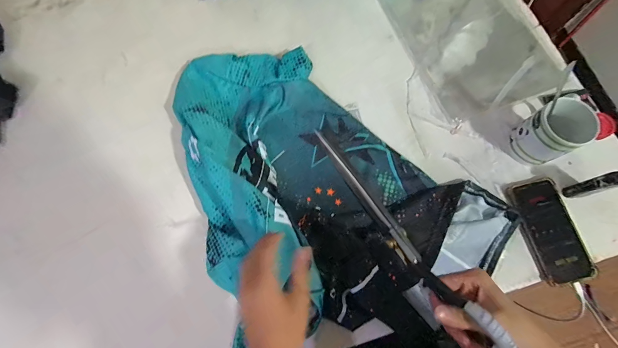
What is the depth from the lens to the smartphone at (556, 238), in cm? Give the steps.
Edge pixels: (528, 180), (572, 283)
Actual size across the line of sight: about 18.2 cm
Size in the image = sqrt((572 - 528)^2 + (283 - 180)^2) = 112 px
Focal length: about 300 px
Distance = focal length * actual size / size in the image = 300 * 18.2 / 112 = 48.8 cm
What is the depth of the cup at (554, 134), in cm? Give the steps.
Edge pixels: (510, 151), (595, 111)
Actual size across the line of sight: about 15.5 cm
Size in the image = sqrt((595 - 510)^2 + (151 - 111)^2) = 94 px
Distance = focal length * actual size / size in the image = 300 * 15.5 / 94 = 49.5 cm
